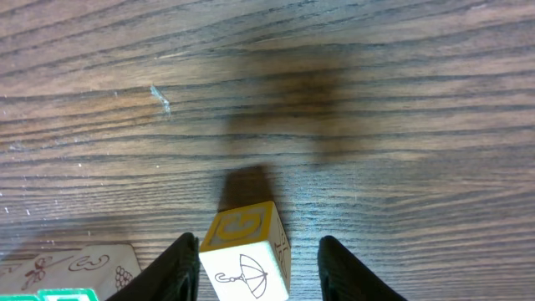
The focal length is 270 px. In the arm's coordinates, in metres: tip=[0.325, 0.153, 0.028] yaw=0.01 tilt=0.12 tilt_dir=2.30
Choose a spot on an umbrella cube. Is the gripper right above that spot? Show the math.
Umbrella cube: at (244, 250)
Where the gripper would land: (266, 237)
Offset right in the image: about -0.008 m
Offset up in the image: about -0.003 m
Image right, in the arm's axes = (cos(yaw), sin(yaw)) = (cos(0.01), sin(0.01)) = (1.000, 0.010)
Image up, in the arm's axes = (-sin(yaw), cos(yaw)) = (-0.010, 1.000)
Move = offset right * image right + offset up * image up = -0.008 * (1.000, 0.010) + (-0.003) * (-0.010, 1.000) = (-0.008, -0.003) m
New position = tip + move = (0.325, 0.153) + (-0.008, -0.003) = (0.317, 0.150) m
Length of the move = sqrt((-0.008)^2 + (-0.003)^2) = 0.009 m
Lined up (within 0.02 m)? 0.009 < 0.02, so yes
